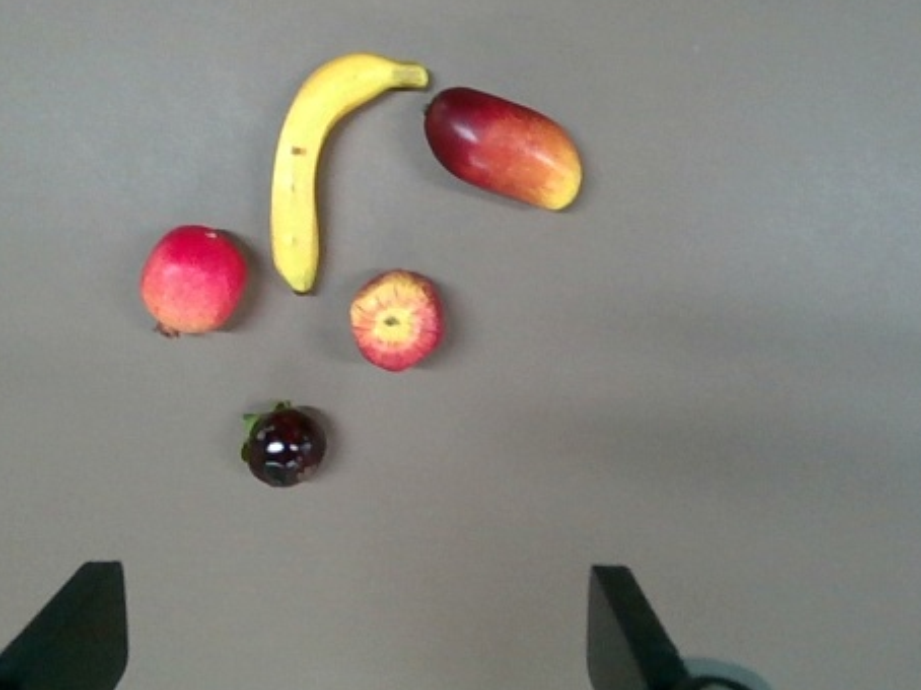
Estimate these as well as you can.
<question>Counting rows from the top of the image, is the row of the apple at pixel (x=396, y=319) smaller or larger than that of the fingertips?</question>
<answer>smaller</answer>
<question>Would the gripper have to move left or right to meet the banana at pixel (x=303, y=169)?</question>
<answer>left</answer>
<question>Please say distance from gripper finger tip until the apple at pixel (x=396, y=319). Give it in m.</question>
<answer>~0.393 m</answer>
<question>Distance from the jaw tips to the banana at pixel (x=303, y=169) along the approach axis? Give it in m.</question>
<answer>~0.426 m</answer>
